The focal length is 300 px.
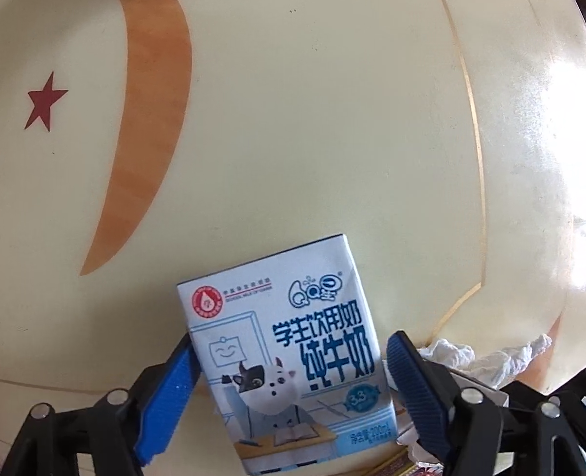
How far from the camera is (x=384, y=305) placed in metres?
0.15

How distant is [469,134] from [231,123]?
0.408 ft

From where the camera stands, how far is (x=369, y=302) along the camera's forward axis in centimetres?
14.8

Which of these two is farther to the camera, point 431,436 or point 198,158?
point 198,158

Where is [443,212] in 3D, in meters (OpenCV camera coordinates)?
(0.079, -0.014, 0.143)

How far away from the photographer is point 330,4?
0.12 m

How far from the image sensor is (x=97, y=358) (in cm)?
14.4

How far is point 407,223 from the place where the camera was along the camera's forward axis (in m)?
0.14

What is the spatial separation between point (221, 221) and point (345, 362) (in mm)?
83

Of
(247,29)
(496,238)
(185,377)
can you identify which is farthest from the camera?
(496,238)

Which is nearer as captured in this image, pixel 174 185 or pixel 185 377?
pixel 185 377

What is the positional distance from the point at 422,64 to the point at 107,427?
199mm

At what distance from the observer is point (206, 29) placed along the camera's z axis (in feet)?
0.40

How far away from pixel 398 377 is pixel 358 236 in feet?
0.23

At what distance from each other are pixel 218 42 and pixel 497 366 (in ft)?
0.71

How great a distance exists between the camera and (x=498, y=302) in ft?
0.51

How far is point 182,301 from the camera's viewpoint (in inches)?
3.92

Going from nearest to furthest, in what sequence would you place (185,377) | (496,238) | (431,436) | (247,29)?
1. (431,436)
2. (185,377)
3. (247,29)
4. (496,238)

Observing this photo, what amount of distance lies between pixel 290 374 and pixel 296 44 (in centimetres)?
14.6

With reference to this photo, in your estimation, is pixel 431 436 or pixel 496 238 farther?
pixel 496 238

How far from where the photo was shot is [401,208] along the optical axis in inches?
5.57

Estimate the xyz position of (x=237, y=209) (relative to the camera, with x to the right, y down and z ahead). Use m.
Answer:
(-0.026, -0.013, 0.137)

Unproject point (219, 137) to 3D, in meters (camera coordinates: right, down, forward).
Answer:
(-0.034, -0.047, 0.131)
